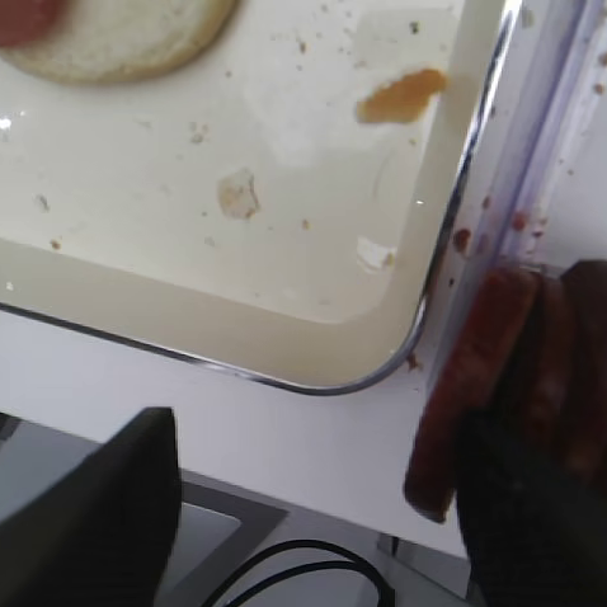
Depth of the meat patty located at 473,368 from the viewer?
12 cm
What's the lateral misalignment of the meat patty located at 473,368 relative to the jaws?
Right 3 cm
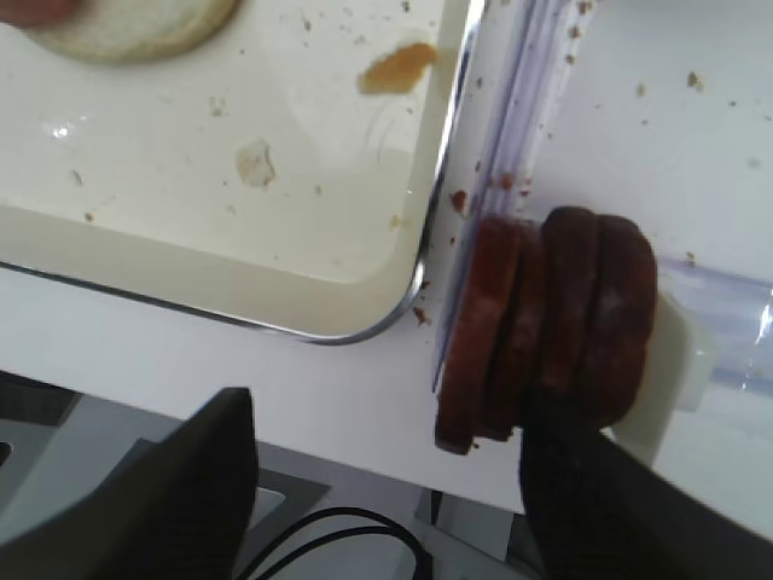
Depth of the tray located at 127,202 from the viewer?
20 cm
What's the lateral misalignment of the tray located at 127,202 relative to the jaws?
Left 9 cm
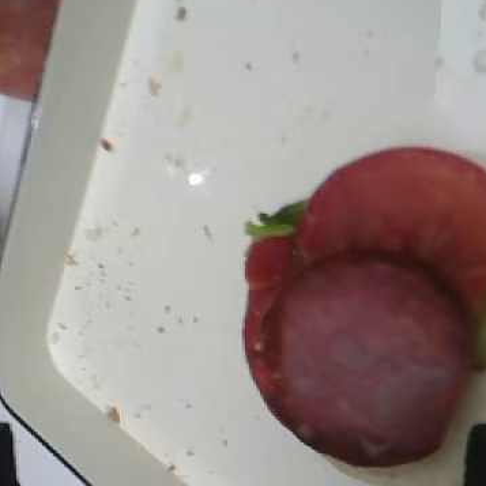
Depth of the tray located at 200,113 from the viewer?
22 cm
